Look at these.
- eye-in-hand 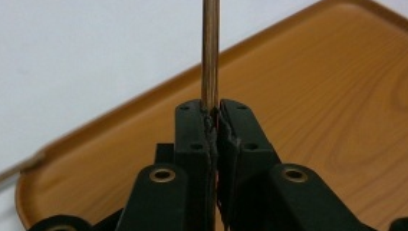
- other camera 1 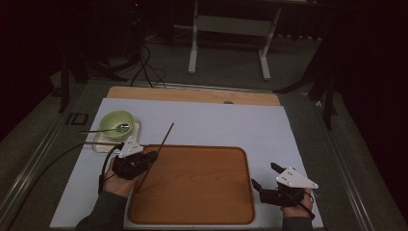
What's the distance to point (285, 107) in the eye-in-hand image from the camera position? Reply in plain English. The camera is 24.7cm from point (285, 107) in the eye-in-hand image.
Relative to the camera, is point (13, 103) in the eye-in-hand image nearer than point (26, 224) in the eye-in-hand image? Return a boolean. False
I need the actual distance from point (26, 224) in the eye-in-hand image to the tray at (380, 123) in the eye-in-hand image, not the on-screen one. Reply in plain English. That's roughly 25.1cm.
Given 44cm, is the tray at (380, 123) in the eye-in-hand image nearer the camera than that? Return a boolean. True
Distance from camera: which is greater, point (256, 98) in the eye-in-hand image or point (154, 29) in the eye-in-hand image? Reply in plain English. Point (154, 29) in the eye-in-hand image is further.
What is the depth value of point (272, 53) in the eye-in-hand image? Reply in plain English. I'd say 28.3cm.
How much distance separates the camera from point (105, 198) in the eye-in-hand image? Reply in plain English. Roughly 18.1cm from the viewpoint.
